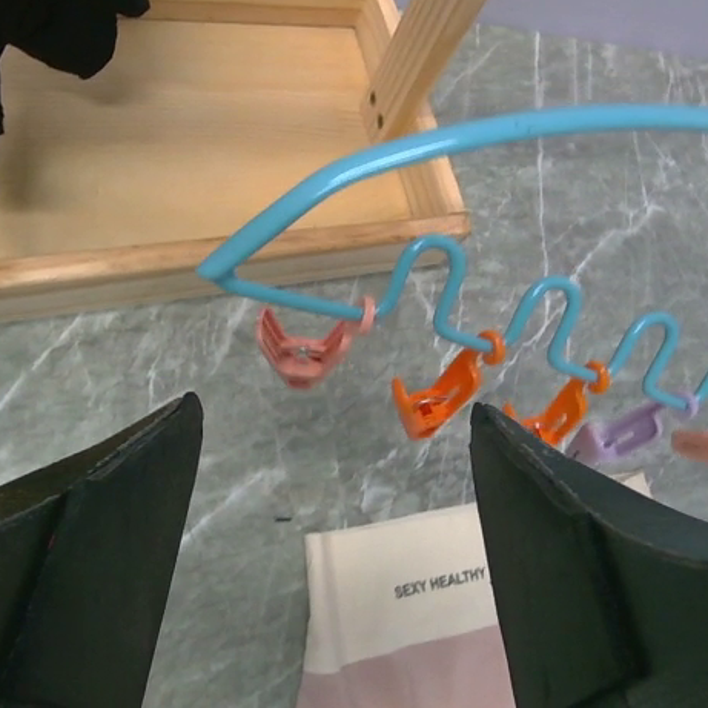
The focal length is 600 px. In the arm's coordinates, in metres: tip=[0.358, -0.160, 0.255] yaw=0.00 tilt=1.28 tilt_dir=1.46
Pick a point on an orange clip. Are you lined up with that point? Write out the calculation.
Orange clip: pixel (427, 409)
Going straight down, the gripper lands at: (214, 512)
Error right in the picture ≈ 0.060 m
Error up in the picture ≈ 0.026 m
Picture right, in the arm's axes = (cos(yaw), sin(yaw)) = (cos(0.00), sin(0.00)) = (1.000, 0.000)
Picture up, in the arm's axes = (-sin(yaw), cos(yaw)) = (0.000, 1.000)
Move = error right × picture right + error up × picture up = 0.060 × (1.000, 0.000) + 0.026 × (0.000, 1.000) = (0.060, 0.026) m
Goal = tip + move = (0.358, -0.160) + (0.060, 0.026) = (0.418, -0.134) m
Distance to move = √(0.060² + 0.026²) = 0.065 m
Lined up (within 0.02 m)? 0.065 ≥ 0.02, so no
